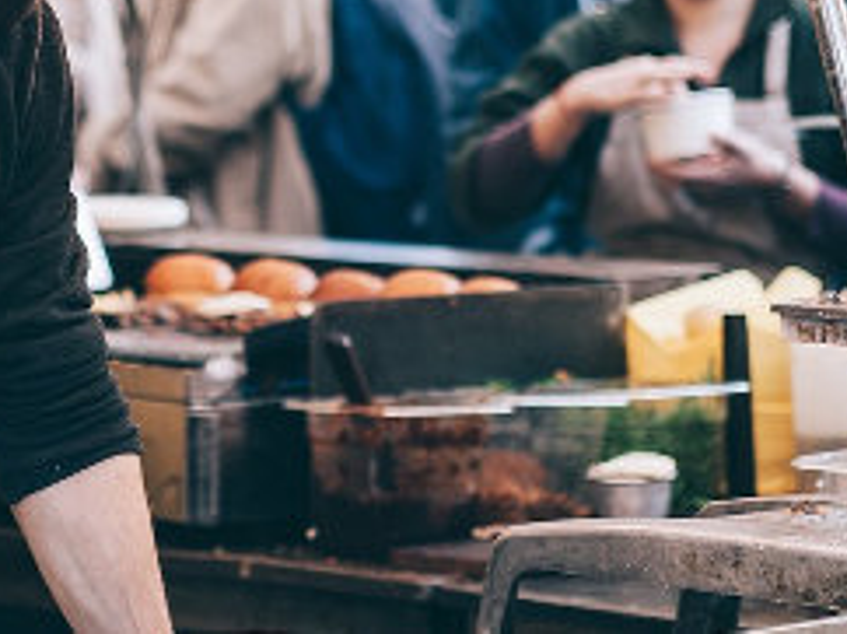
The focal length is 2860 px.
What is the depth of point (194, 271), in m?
4.15
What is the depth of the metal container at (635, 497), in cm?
332.8
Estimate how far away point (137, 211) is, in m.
4.51
